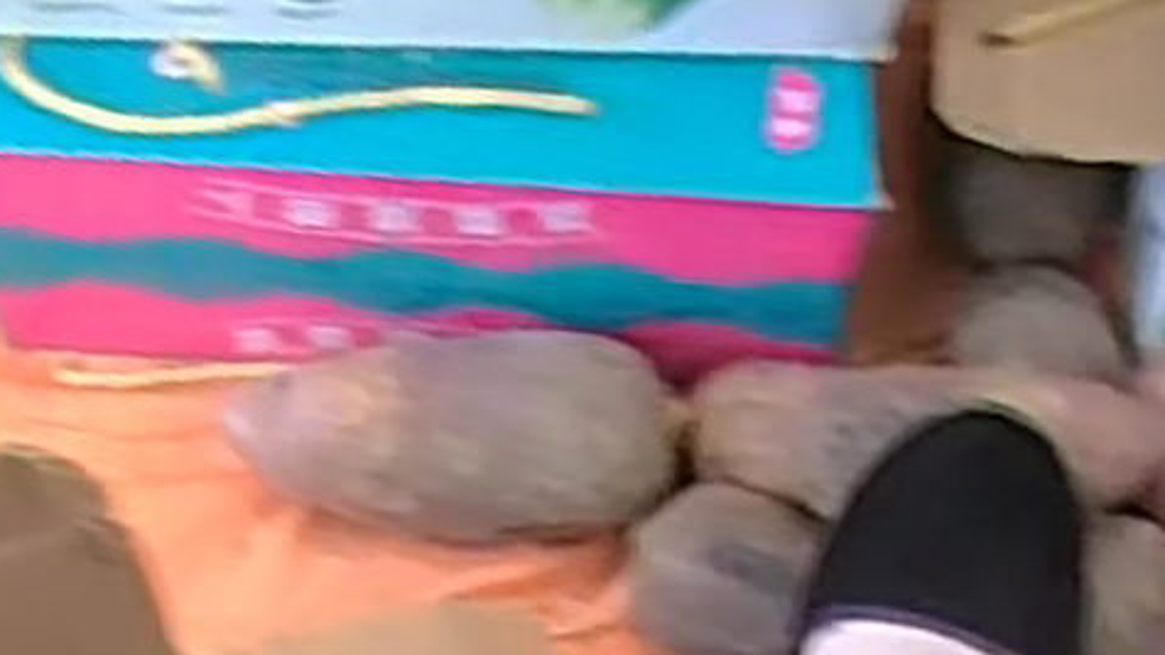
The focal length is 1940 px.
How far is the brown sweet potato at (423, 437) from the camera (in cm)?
72.7
